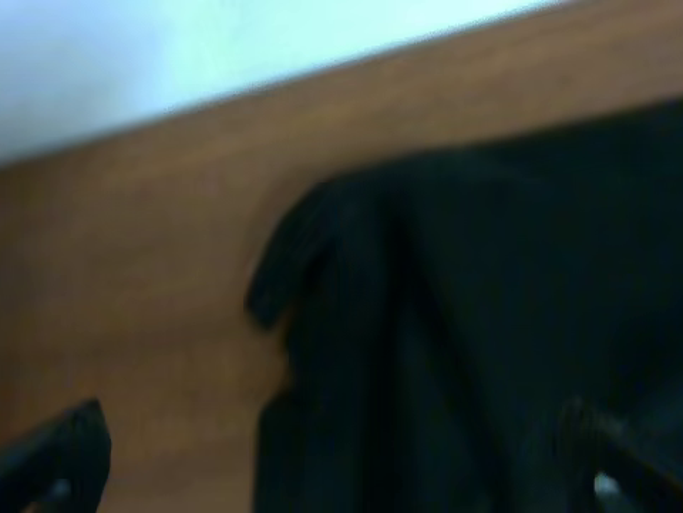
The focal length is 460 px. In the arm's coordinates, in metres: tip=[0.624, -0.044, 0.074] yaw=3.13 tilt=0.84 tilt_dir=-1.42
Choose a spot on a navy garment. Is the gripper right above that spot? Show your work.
Navy garment: at (507, 277)
Going straight down, the gripper lands at: (368, 427)
Gap right in the picture ≈ 0.054 m
Gap up in the picture ≈ 0.056 m
Picture right, in the arm's axes = (cos(yaw), sin(yaw)) = (cos(3.13), sin(3.13)) = (-1.000, 0.012)
Picture up, in the arm's axes = (-sin(yaw), cos(yaw)) = (-0.012, -1.000)
Move = gap right × picture right + gap up × picture up = 0.054 × (-1.000, 0.012) + 0.056 × (-0.012, -1.000) = (-0.055, -0.055) m
New position = tip + move = (0.624, -0.044) + (-0.055, -0.055) = (0.569, -0.099) m
Length of the move = √((-0.055)² + (-0.055)²) = 0.078 m
Lined up (within 0.02 m)? 0.078 ≥ 0.02, so no
